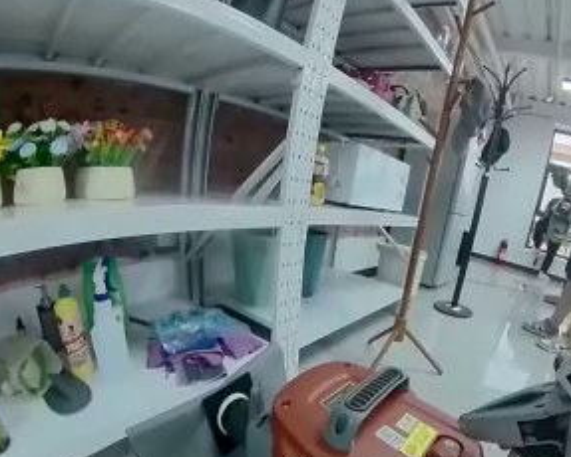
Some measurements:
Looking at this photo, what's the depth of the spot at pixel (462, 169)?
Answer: 2107 millimetres
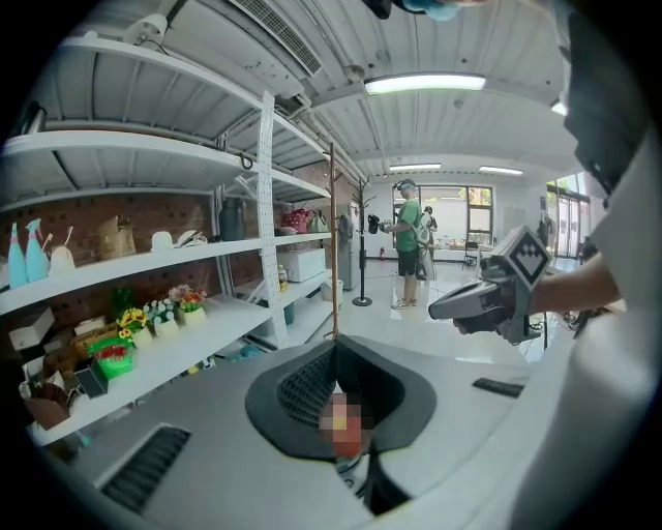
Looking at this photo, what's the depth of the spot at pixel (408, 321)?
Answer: 1688 millimetres
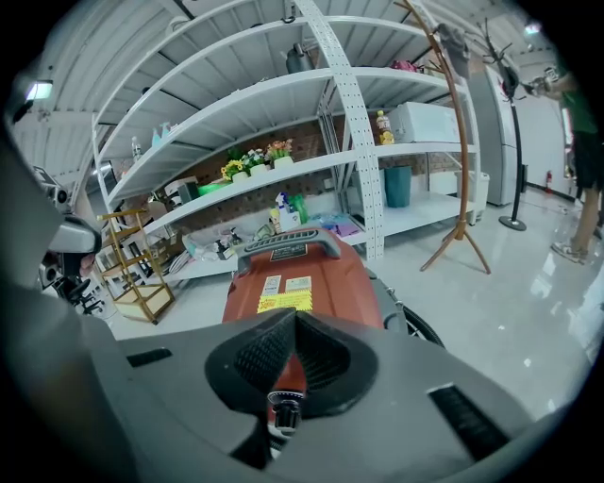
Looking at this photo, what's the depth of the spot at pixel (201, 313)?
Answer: 750 millimetres
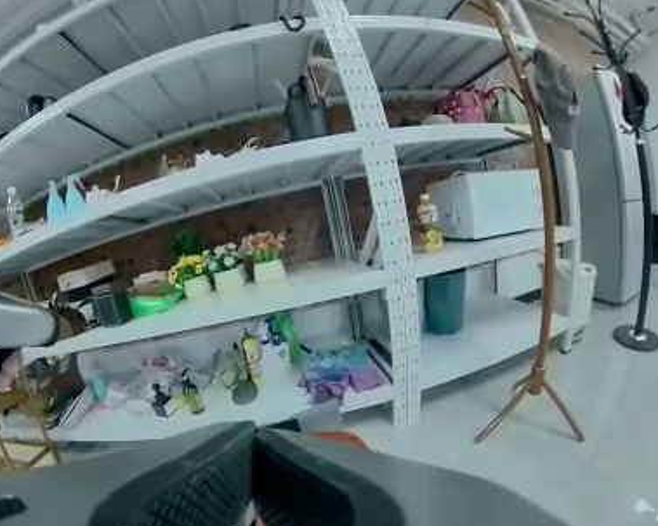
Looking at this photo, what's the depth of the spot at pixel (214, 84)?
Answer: 873 millimetres
